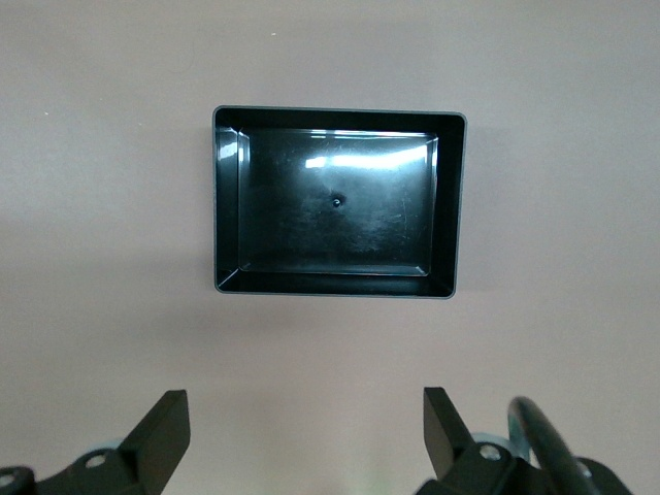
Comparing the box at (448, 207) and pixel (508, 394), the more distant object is pixel (508, 394).
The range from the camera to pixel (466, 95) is 59.4 centimetres.
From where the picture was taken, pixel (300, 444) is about 67.5 centimetres away.
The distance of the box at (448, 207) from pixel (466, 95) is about 17.6 centimetres.
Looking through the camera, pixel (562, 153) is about 60.4 centimetres away.
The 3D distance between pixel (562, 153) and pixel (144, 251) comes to 66.6 centimetres.
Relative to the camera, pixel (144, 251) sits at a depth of 62.9 centimetres.
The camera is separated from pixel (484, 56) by 58.6 centimetres.
